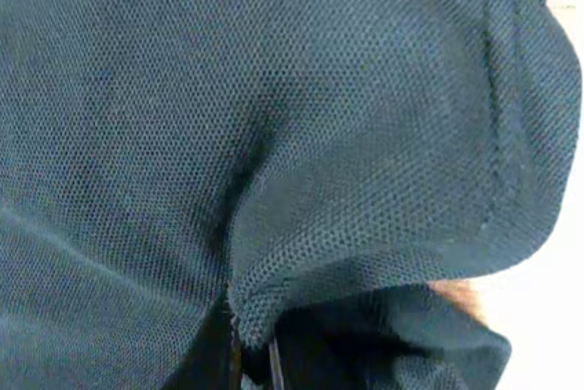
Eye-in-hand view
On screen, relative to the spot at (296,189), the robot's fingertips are lower.
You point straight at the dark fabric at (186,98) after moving 0.015 m left and 0.041 m up.
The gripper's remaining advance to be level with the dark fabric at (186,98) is 0.015 m.
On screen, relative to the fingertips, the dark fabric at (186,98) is higher.
